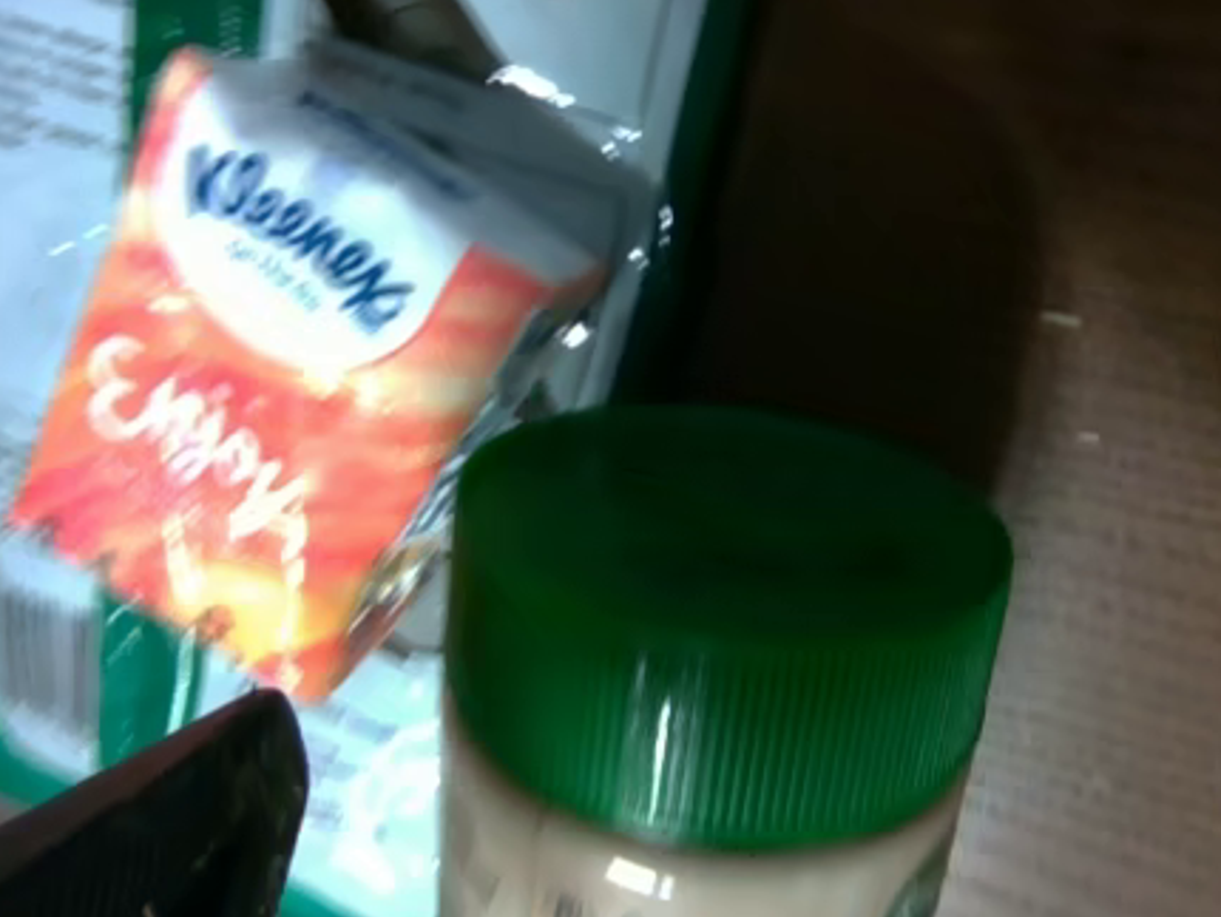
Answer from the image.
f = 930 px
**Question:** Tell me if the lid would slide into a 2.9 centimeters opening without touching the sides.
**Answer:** Nope.

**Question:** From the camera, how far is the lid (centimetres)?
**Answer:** About 9.1 centimeters.

